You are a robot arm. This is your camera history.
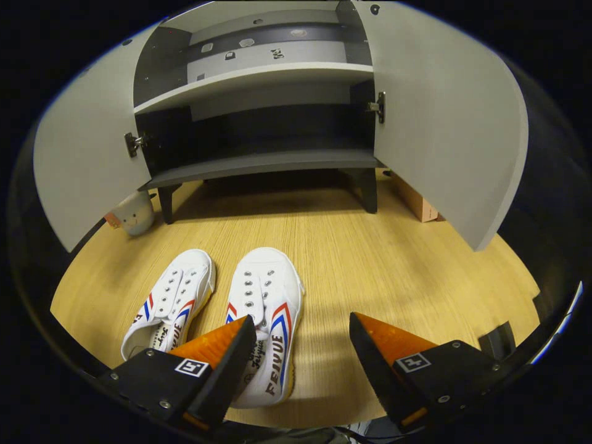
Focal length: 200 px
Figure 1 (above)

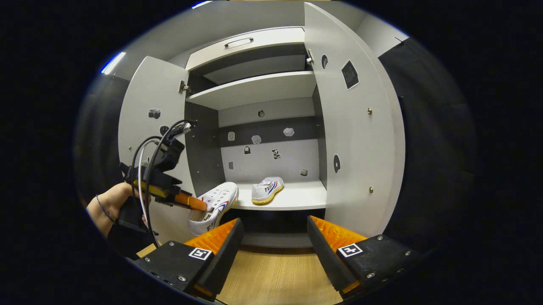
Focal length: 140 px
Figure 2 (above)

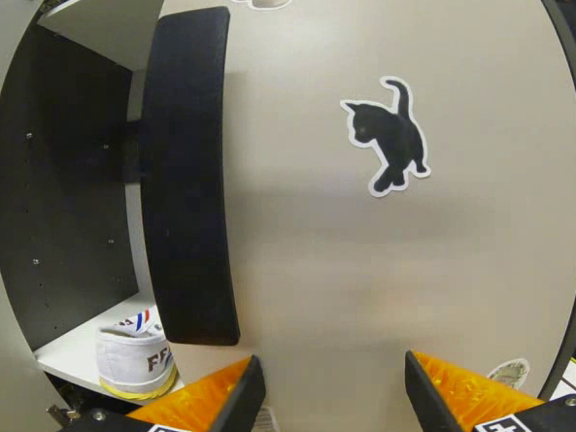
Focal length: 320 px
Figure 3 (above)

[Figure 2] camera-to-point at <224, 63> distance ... 297 mm.
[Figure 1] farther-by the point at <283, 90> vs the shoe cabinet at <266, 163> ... 121 mm.
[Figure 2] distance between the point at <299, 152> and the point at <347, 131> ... 302 mm.
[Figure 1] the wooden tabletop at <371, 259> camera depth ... 270 mm.
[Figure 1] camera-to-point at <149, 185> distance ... 307 mm.
